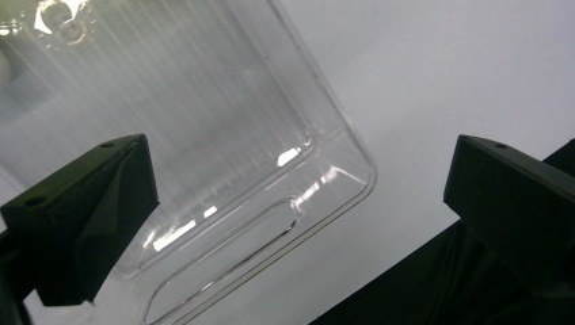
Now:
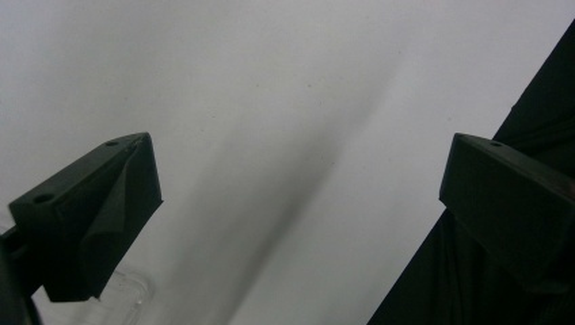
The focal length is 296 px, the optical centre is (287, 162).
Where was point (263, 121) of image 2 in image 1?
[437, 68]
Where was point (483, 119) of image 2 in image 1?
[552, 138]
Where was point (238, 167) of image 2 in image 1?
[407, 90]
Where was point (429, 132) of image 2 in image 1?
[519, 129]
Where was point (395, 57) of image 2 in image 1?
[526, 69]
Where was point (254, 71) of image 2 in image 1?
[450, 32]
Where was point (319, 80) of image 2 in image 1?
[480, 60]
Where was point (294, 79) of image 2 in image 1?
[468, 51]
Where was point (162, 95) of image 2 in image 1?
[393, 17]
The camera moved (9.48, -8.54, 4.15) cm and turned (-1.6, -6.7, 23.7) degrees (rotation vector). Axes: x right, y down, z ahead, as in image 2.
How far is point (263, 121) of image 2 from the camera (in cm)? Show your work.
Same point in image 1: (437, 68)
Lens distortion: small
Corrected for the turn = (437, 68) rotated by (1.6, 6.7, -23.7) degrees = (427, -11)
Parallax in x = 427 - 263 = 164 px
Pixels from centre = 427 - 287 = 140 px
Depth = (focal length * move right - pixels from centre * move ahead) / parallax = (296 * 9.48 - 140 * 4.15) / 164 = (2806.08 - 581) / 164 = 2225.08 / 164 = 13.6 cm
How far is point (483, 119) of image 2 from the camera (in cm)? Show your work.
Same point in image 1: (552, 138)
Lens distortion: small
Corrected for the turn = (552, 138) rotated by (1.6, 6.7, -23.7) degrees = (584, 1)
Parallax in y = 1 - 119 = -118 px
Pixels from centre = 1 - 162 = -161 px
Depth = (focal length * move down - pixels from centre * move ahead) / parallax = (296 * (-8.54) - (-161) * 4.15) / (-118) = (-2527.84 - (-668.15)) / (-118) = -1859.69 / (-118) = 15.8 cm
